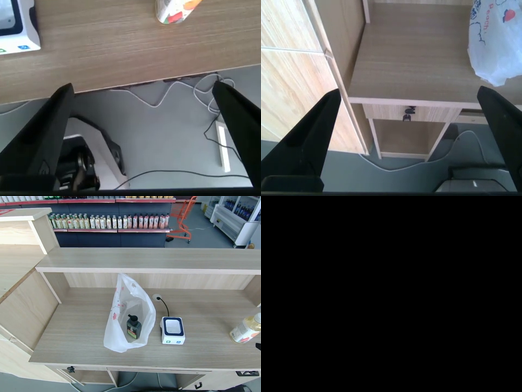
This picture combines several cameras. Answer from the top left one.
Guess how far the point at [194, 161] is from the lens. The depth is 115.7 centimetres.
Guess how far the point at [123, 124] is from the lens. The depth is 111.5 centimetres.
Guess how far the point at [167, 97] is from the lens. The depth is 114.3 centimetres.
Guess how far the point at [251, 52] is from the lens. The depth is 39.9 centimetres.
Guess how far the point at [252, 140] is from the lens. The depth is 8.5 centimetres.
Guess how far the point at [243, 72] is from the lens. The depth is 117.4 centimetres.
